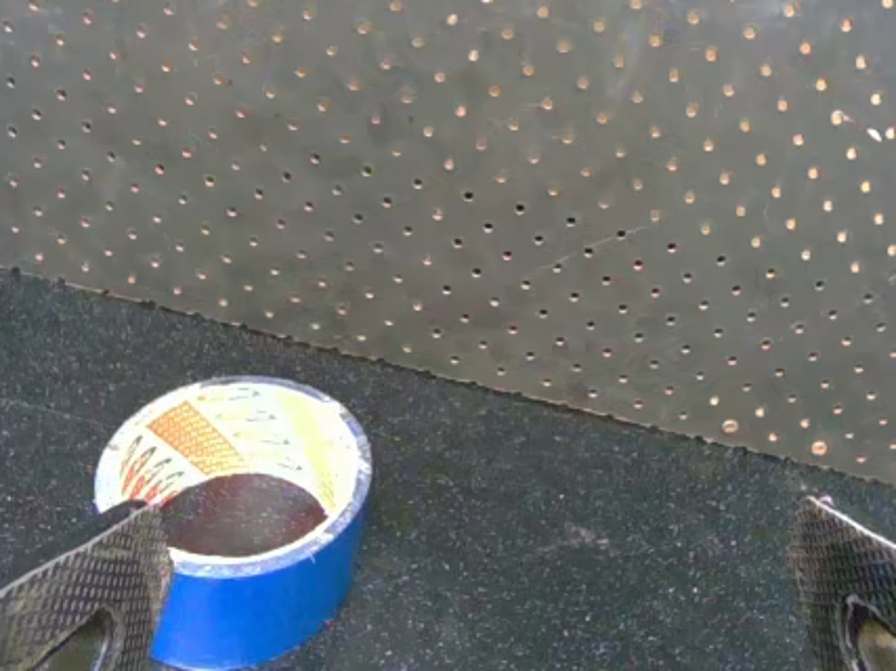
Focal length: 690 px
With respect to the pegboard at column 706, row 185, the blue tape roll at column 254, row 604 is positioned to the left in the frame.
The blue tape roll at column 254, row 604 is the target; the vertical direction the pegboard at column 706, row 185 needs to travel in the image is down.
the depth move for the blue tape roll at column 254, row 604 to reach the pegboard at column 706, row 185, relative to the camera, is farther
